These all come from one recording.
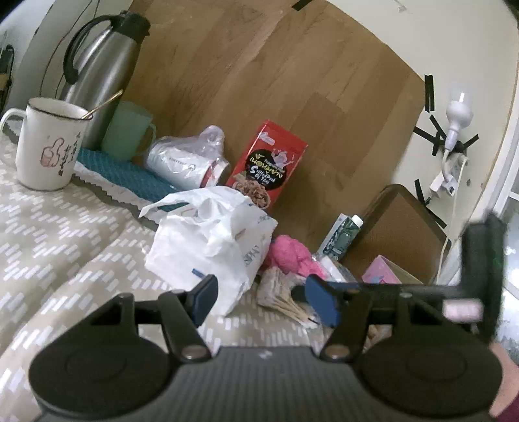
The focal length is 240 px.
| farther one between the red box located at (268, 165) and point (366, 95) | point (366, 95) |
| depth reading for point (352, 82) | 42.6 centimetres |
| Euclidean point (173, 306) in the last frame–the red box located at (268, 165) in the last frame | 31.1 centimetres |
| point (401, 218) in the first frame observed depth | 53.1 centimetres |
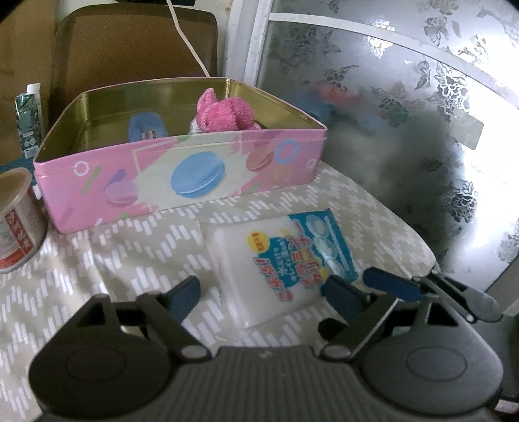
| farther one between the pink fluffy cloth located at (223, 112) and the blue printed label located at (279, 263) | the pink fluffy cloth |
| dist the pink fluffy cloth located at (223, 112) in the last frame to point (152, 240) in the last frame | 14.1 centimetres |
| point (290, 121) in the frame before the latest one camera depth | 45.2 centimetres |
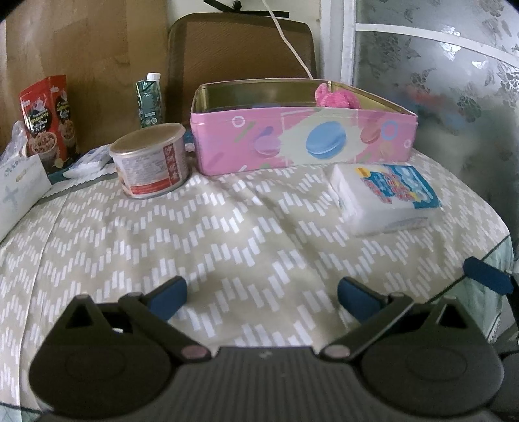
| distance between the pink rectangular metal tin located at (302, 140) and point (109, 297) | 22.6 centimetres |
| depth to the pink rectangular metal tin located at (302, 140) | 24.1 centimetres |
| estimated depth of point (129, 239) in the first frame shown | 20.0 centimetres |
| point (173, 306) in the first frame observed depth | 8.8 centimetres |
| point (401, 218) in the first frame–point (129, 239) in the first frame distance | 56.9 centimetres |
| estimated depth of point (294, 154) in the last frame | 25.1 centimetres |
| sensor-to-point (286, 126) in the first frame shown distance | 45.5 centimetres |
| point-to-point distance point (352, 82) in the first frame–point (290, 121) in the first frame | 16.8 centimetres |
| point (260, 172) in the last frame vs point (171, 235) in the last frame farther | point (260, 172) in the last frame |
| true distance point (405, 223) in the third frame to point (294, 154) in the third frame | 13.5 centimetres |
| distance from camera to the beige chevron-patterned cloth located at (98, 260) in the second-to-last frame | 14.0 centimetres |
